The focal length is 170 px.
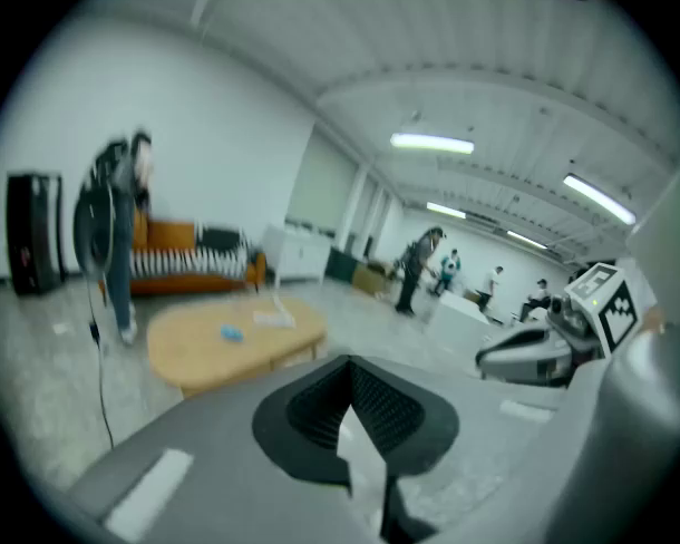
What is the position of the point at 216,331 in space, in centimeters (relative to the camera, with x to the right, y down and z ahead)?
(-57.0, 27.2, 66.5)

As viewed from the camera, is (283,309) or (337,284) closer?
(283,309)

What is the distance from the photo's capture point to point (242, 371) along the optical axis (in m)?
0.572

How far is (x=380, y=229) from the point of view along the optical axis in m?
5.192

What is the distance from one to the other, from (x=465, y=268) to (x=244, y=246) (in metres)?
5.936

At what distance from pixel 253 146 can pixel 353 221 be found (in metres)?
2.908

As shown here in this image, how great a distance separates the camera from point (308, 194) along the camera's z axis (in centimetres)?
298.0

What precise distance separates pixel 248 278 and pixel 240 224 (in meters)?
0.871

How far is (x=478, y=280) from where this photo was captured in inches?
175.72

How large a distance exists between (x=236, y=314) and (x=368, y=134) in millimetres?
3518

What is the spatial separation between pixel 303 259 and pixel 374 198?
303.4cm

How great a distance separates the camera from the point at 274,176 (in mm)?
2226

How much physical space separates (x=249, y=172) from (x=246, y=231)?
2.680 ft

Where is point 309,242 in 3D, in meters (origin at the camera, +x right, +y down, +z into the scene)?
(-0.480, -0.462, 2.608)

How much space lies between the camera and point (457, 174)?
2448mm

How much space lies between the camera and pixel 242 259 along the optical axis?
1.825 m

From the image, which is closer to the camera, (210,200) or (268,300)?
(268,300)

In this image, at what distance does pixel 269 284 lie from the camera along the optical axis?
2391mm

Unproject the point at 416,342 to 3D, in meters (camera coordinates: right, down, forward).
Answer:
(0.981, 0.921, 1.969)

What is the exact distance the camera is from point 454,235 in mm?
4877

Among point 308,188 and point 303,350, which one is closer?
point 303,350

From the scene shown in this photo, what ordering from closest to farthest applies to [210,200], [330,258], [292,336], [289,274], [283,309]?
[292,336] < [283,309] < [210,200] < [289,274] < [330,258]

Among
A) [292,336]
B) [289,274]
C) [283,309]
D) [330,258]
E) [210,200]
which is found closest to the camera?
[292,336]
